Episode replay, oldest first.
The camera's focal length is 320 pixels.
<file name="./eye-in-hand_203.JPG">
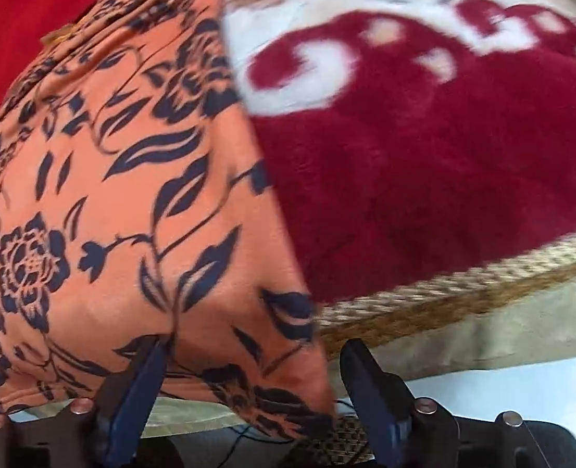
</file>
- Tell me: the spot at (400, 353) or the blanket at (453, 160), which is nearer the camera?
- The blanket at (453, 160).
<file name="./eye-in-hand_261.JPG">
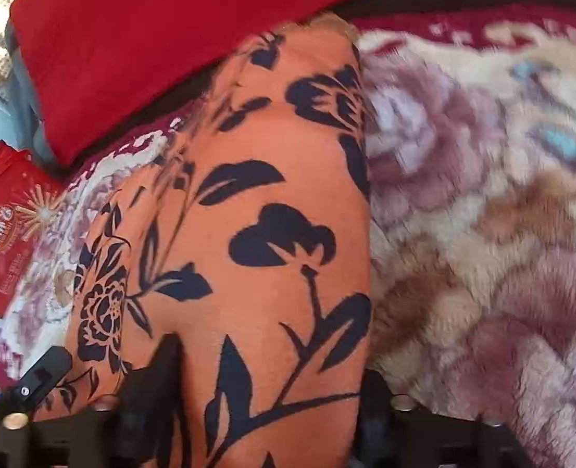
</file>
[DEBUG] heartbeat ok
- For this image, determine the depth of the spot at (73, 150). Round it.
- 54 centimetres.
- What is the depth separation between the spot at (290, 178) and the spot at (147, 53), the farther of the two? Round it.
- 29 centimetres.
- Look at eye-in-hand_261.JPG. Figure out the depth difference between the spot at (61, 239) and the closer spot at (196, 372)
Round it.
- 28 centimetres.
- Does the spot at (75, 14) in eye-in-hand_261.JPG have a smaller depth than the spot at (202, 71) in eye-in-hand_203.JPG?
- No.
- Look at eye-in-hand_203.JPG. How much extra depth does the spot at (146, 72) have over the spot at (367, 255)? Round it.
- 4 centimetres.
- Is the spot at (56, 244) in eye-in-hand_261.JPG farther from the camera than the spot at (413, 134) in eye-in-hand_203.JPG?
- Yes.
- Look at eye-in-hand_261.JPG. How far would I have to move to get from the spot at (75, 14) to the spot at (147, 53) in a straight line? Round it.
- 22 centimetres.
